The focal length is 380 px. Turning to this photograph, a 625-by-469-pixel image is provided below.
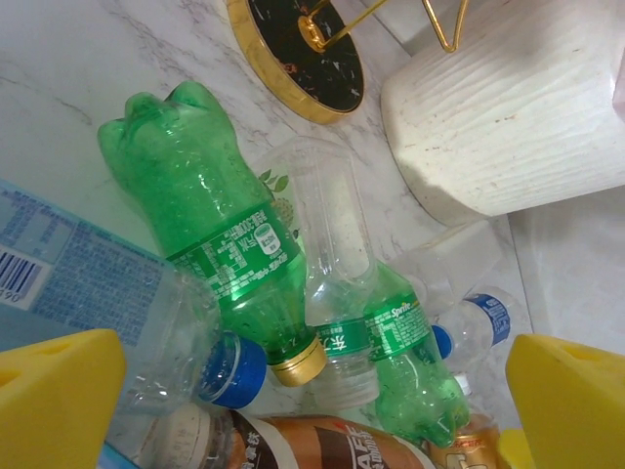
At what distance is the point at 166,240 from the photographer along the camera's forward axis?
17.3cm

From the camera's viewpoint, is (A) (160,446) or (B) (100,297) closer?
(B) (100,297)

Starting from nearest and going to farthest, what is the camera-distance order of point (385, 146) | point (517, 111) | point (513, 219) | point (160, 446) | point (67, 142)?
point (160, 446) < point (67, 142) < point (517, 111) < point (385, 146) < point (513, 219)

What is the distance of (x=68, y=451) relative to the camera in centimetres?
7.6

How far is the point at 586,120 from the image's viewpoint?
1.032ft

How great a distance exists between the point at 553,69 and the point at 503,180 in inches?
4.31

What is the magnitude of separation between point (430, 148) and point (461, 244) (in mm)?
110

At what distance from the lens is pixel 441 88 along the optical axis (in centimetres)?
38.6

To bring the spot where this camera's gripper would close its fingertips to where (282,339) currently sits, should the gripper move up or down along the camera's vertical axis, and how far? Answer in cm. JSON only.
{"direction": "down", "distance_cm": 2.5}

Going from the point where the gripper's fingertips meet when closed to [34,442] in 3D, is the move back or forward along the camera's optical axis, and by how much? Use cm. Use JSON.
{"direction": "back", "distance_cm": 2.8}

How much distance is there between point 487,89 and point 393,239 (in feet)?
0.544

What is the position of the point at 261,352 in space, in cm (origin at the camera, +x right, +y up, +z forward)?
(-2.4, -5.7, 18.3)

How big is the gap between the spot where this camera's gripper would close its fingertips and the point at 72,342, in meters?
0.055

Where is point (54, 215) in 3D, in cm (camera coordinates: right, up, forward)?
(-8.3, 0.6, 12.2)

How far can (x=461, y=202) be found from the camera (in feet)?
1.409

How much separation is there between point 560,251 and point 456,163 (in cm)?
42.4

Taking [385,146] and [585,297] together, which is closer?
[385,146]

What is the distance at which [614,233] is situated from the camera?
0.630 metres

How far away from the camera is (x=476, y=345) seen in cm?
34.8

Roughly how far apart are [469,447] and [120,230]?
290 mm

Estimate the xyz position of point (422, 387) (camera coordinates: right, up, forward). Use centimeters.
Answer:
(7.4, -10.3, 25.4)

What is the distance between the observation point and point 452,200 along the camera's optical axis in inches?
16.94

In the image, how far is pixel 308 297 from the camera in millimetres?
211

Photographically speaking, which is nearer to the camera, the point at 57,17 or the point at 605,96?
the point at 57,17

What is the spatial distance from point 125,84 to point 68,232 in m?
0.128

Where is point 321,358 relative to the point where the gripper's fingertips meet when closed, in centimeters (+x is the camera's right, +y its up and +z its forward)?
(0.5, -3.8, 11.0)

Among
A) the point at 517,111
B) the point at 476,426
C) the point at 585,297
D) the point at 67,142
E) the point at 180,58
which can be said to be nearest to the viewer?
the point at 67,142
